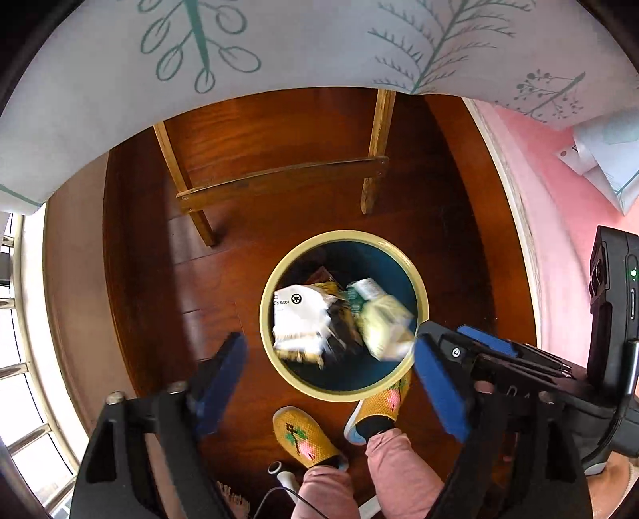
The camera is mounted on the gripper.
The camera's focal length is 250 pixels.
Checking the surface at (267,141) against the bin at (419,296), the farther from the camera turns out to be the surface at (267,141).
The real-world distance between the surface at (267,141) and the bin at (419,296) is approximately 0.554 m.
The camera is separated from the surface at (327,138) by 0.619 m.
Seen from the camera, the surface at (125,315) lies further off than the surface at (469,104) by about 0.089 m.
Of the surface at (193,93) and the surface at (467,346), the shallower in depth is the surface at (193,93).
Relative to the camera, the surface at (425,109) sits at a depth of 0.689 m.
